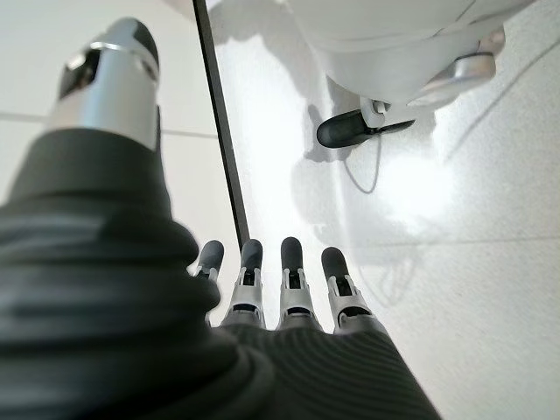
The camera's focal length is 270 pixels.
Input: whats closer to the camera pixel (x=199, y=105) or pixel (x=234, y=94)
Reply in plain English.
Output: It's pixel (x=199, y=105).
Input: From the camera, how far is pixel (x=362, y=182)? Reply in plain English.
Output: Maybe 59 centimeters.
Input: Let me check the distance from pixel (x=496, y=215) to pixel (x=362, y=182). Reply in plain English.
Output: I'd say 24 centimeters.
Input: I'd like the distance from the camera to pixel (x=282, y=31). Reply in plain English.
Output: The camera is 59 centimeters from pixel (x=282, y=31).
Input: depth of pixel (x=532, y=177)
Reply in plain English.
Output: 51 centimeters.
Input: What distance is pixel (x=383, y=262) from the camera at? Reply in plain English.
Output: About 59 centimeters from the camera.
